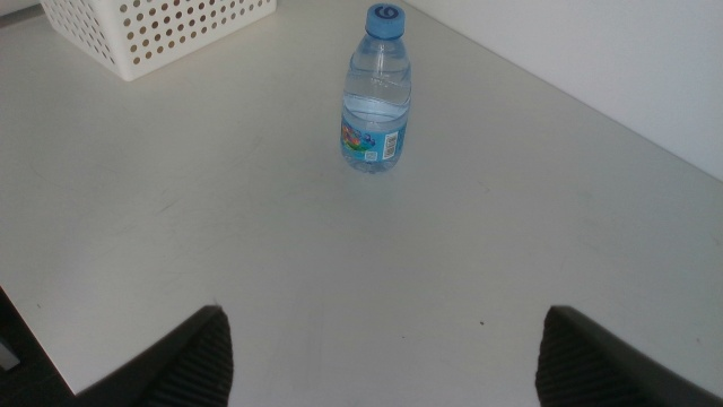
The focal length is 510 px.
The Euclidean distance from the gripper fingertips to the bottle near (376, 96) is 35 centimeters.
